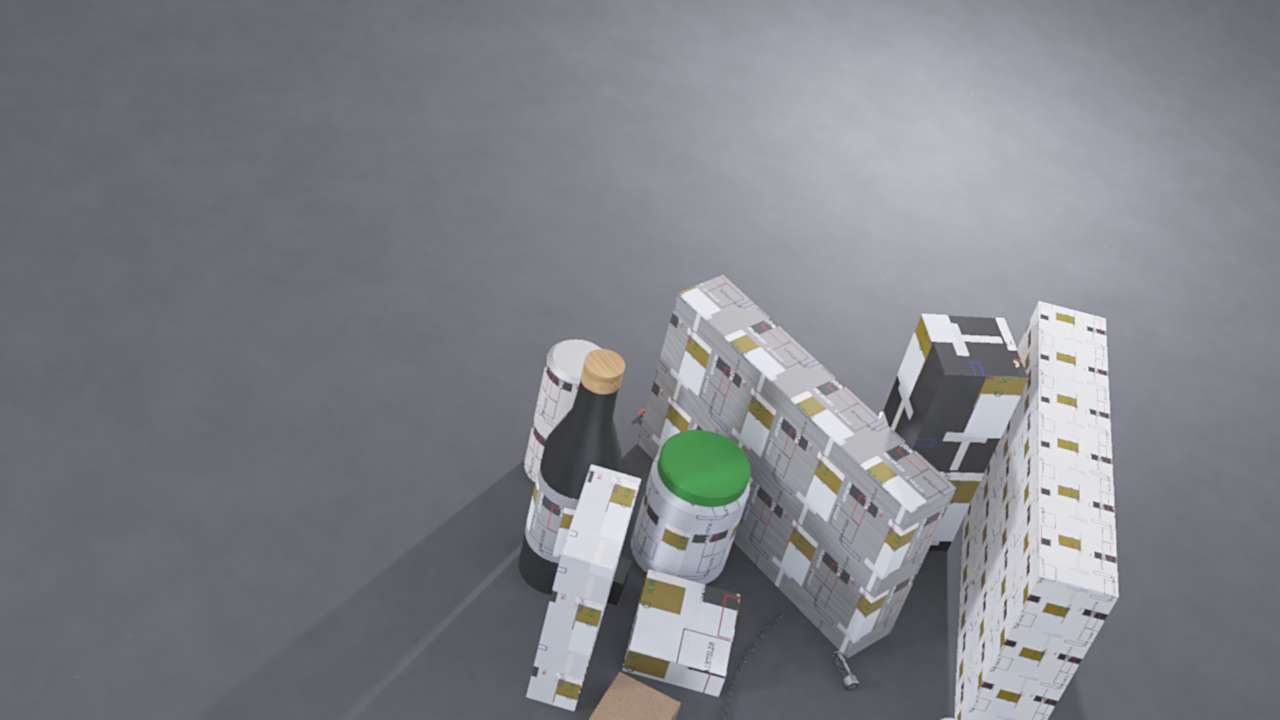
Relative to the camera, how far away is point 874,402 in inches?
65.79

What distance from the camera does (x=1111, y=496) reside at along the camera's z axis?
1.341m

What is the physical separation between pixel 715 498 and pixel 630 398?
248 mm

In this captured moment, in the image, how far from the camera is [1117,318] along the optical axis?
183.9 centimetres

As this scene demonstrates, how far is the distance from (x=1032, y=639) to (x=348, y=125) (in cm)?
90.4

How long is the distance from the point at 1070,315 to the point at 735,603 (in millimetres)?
376

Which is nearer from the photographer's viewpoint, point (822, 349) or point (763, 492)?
point (763, 492)

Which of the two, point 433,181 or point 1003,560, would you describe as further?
point 433,181

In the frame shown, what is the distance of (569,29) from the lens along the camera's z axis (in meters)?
2.041

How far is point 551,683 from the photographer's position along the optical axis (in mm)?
1331

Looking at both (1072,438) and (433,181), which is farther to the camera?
(433,181)

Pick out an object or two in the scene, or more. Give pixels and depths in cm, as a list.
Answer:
- bottle (571, 466): 133.1 cm

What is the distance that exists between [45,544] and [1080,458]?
79.9 cm

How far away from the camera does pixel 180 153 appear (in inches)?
68.62

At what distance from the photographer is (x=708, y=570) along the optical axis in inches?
56.90

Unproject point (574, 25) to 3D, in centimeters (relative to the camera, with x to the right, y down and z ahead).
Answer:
(-7.6, -38.6, 204.9)

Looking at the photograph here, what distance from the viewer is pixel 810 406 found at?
54.37 inches

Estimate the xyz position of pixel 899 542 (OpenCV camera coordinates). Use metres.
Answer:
(0.196, 0.138, 1.342)
